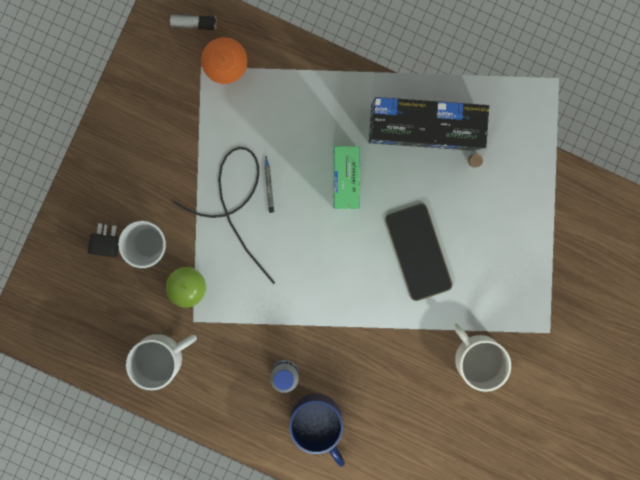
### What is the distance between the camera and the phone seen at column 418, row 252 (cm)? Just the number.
286

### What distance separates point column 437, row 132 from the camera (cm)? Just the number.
265

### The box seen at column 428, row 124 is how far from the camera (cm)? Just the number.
265

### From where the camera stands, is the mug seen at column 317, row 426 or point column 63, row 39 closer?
mug seen at column 317, row 426

